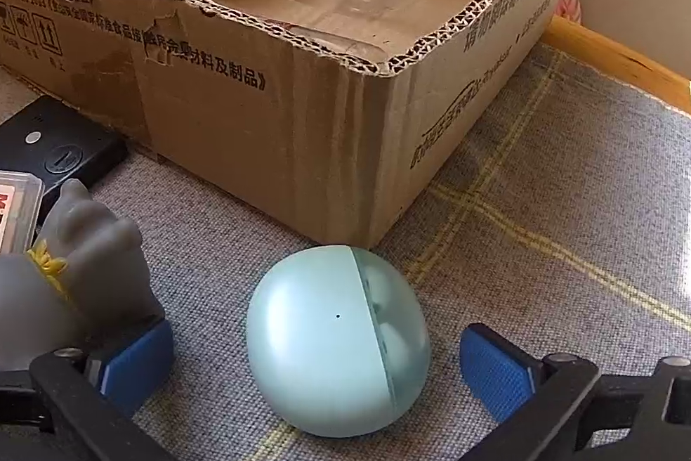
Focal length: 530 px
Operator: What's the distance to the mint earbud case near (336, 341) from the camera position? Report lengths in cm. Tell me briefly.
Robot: The distance between the lens and the mint earbud case near (336, 341) is 13.0 cm.
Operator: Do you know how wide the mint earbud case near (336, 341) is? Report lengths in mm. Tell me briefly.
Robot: The mint earbud case near (336, 341) is approximately 48 mm in width.
